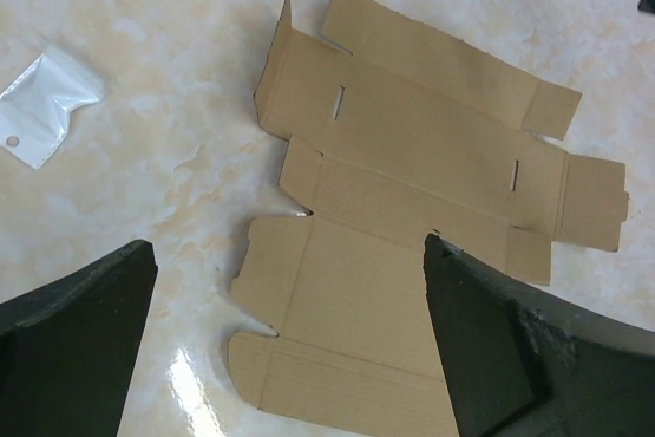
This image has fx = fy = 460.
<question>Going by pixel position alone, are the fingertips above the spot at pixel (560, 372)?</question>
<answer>Yes.</answer>
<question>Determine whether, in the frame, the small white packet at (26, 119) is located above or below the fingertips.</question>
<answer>The small white packet at (26, 119) appears above the fingertips in the frame.</answer>
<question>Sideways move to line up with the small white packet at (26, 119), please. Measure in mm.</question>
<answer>171 mm left, roughly.</answer>
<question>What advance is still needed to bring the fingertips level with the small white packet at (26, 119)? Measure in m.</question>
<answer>That'd be 0.146 m.</answer>
